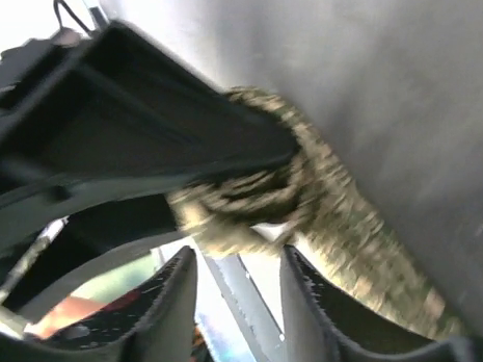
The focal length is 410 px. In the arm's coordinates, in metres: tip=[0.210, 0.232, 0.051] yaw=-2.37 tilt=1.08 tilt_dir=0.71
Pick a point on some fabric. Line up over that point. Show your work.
Fabric: pixel (310, 195)
Going straight down, the gripper lands at: (241, 252)
Offset right in the image ≈ 0.003 m
Offset up in the image ≈ 0.021 m
Image right, in the arm's axes = (cos(yaw), sin(yaw)) = (cos(-2.37), sin(-2.37)) = (-0.717, -0.697)
Image up, in the arm's axes = (-sin(yaw), cos(yaw)) = (0.697, -0.717)
Move = offset right * image right + offset up * image up = 0.003 * (-0.717, -0.697) + 0.021 * (0.697, -0.717) = (0.012, -0.017) m
New position = tip + move = (0.210, 0.232) + (0.012, -0.017) = (0.222, 0.215) m
Distance to move = sqrt(0.012^2 + (-0.017)^2) = 0.021 m
Lined up already (within 0.02 m)? 0.021 >= 0.02, so no
